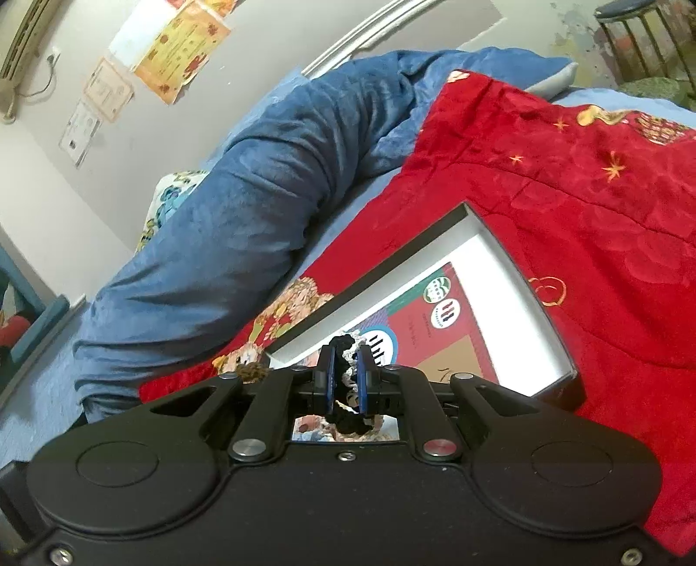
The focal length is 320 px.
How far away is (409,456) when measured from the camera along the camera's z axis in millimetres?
55

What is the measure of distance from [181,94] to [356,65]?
0.751m

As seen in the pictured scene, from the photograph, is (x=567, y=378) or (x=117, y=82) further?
(x=117, y=82)

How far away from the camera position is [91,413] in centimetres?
56.8

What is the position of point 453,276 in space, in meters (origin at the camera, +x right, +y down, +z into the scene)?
(0.101, 0.002, 0.296)

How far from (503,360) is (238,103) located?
1.164m

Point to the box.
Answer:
(513, 278)

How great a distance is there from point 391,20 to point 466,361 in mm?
1103

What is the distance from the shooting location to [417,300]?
31.3 centimetres

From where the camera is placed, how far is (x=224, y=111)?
40.13 inches

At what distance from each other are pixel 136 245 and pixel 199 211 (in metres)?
0.986

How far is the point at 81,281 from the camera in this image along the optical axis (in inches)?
39.40

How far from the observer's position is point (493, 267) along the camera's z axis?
268 millimetres

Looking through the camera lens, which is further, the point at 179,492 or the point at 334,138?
the point at 334,138

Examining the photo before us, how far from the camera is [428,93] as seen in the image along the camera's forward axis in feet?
2.040

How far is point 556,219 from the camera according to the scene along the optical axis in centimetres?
24.5

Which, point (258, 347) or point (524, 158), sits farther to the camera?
point (258, 347)

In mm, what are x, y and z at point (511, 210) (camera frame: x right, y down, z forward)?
(168, -65, 297)
